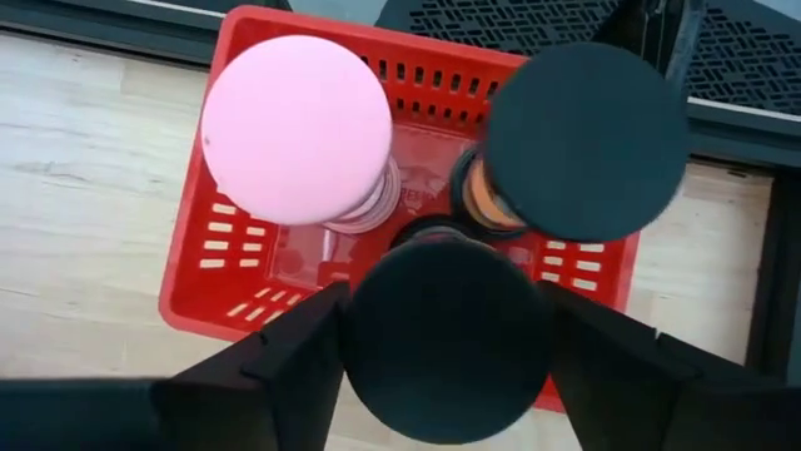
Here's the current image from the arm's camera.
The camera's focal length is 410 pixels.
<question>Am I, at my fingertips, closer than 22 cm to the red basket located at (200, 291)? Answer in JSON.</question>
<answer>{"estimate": true}</answer>
